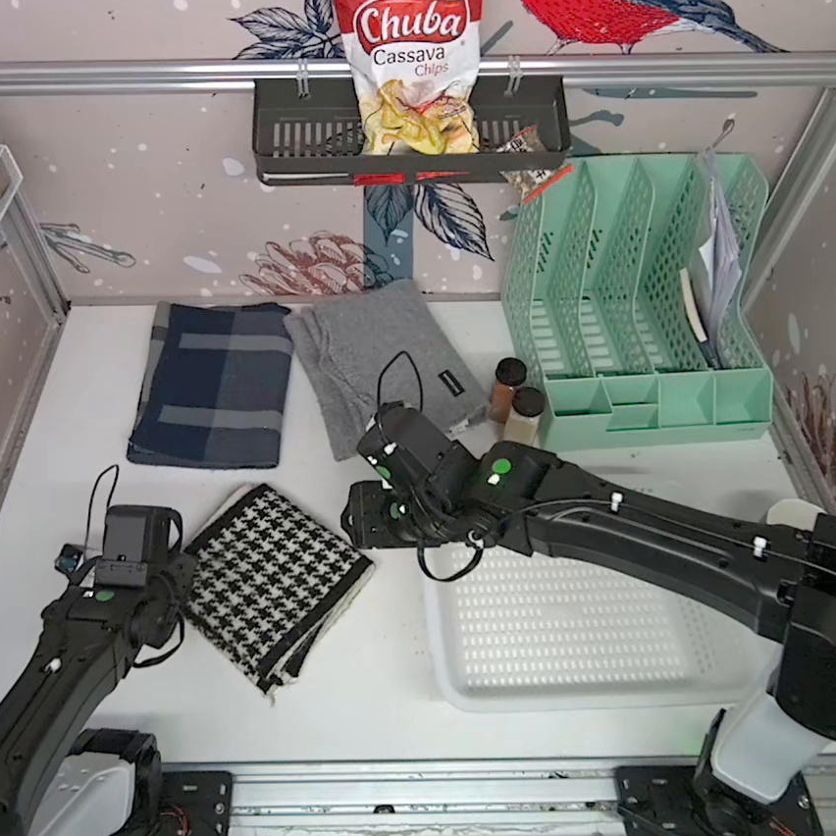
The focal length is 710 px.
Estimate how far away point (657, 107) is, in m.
1.031
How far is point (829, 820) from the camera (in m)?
0.744
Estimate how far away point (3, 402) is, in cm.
114.9
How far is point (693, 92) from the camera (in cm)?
102.3
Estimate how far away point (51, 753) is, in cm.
50.0
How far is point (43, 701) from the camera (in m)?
0.512
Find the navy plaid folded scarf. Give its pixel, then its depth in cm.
(215, 384), 109.9 cm
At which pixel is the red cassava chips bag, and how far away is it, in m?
(410, 26), 0.819 m
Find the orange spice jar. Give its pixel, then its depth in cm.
(509, 373), 100.9 cm
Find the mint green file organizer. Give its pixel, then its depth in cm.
(630, 304), 118.3 cm
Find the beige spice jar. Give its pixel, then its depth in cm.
(527, 407), 97.0 cm
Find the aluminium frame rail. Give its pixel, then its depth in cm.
(495, 77), 95.5 cm
